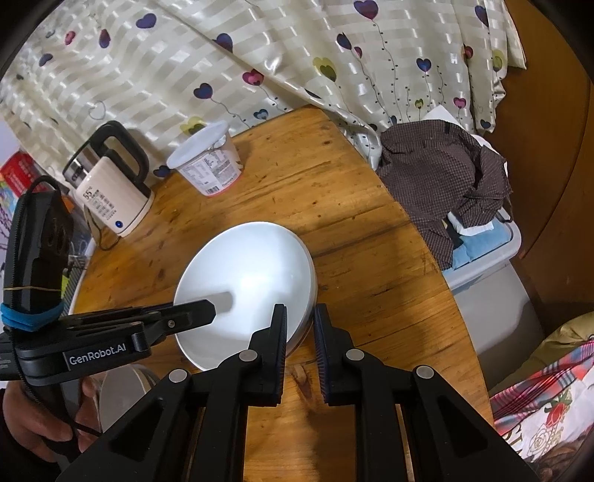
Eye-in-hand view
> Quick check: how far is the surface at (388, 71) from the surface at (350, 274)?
About 600 millimetres.
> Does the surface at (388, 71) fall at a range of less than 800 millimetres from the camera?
Yep.
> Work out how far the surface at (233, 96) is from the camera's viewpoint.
About 449 millimetres.
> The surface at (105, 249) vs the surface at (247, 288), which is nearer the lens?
The surface at (247, 288).
